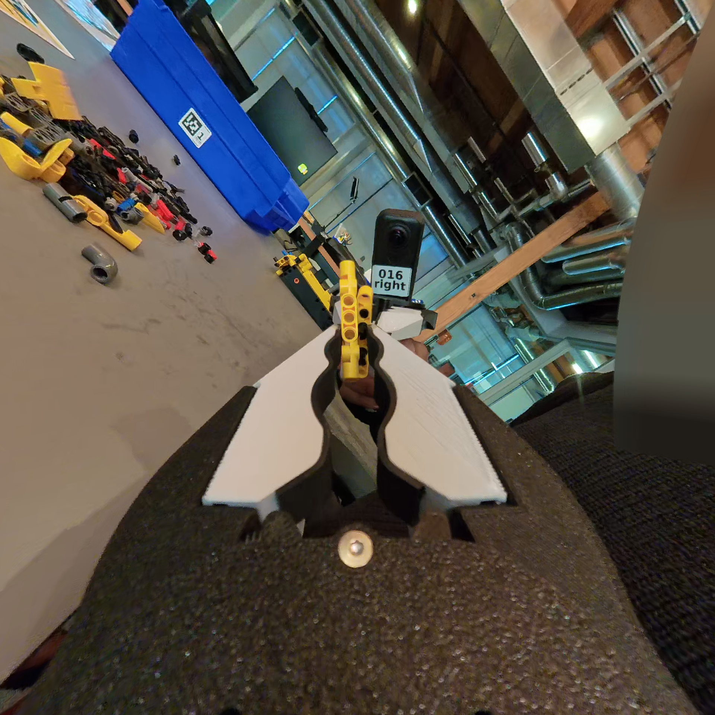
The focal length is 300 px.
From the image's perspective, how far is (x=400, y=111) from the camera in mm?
4671

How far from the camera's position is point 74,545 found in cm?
7.5

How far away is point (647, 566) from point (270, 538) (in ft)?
0.60

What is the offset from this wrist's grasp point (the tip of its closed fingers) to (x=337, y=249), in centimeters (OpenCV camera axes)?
(-11.0, -59.3, 153.1)

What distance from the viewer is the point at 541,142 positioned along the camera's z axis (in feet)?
8.13

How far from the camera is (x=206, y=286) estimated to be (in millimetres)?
226

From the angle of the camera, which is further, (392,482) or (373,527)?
(373,527)

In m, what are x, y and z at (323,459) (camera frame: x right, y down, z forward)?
(-0.008, 0.024, 0.071)

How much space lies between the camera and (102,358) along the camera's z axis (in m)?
0.11

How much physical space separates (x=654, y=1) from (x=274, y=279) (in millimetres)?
3472

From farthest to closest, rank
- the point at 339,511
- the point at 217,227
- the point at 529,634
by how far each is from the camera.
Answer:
1. the point at 217,227
2. the point at 339,511
3. the point at 529,634

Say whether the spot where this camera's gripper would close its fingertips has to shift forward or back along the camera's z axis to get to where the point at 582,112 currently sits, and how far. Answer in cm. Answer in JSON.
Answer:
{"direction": "forward", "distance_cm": 189.3}

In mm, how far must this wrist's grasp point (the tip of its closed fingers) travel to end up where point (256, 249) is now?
351

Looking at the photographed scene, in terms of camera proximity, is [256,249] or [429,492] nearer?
[429,492]

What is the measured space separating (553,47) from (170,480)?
3146 millimetres

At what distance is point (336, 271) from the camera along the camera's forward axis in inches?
67.65

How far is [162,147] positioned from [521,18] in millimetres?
2876

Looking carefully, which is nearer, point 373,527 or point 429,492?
point 429,492

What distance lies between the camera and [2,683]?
0.06 metres

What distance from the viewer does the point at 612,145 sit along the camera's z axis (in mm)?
2115

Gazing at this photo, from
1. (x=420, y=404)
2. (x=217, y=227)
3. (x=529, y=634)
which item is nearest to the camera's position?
(x=529, y=634)

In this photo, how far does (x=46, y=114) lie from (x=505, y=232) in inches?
175.29

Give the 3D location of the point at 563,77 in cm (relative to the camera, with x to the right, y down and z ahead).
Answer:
(138.7, -188.3, 201.8)

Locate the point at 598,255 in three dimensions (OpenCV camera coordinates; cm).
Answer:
(200.7, -84.9, 250.1)

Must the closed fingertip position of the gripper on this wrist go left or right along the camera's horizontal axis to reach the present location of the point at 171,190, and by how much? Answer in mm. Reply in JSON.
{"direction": "left", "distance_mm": 170}

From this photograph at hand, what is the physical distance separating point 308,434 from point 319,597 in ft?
0.12

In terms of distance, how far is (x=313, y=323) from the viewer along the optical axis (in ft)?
1.46
